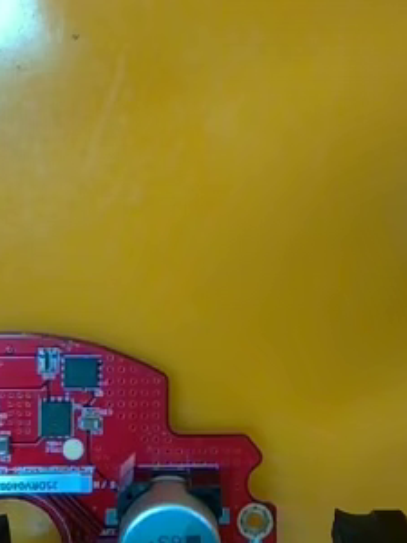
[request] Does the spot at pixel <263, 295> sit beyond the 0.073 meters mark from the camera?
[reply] yes
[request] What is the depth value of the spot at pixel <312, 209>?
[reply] 12.5 centimeters
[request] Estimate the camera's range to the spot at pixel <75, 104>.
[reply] 11.8 centimeters
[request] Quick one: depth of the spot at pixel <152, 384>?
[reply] 12.5 centimeters
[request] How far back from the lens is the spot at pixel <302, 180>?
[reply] 12.4 centimeters
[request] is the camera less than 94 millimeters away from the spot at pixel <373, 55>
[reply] no
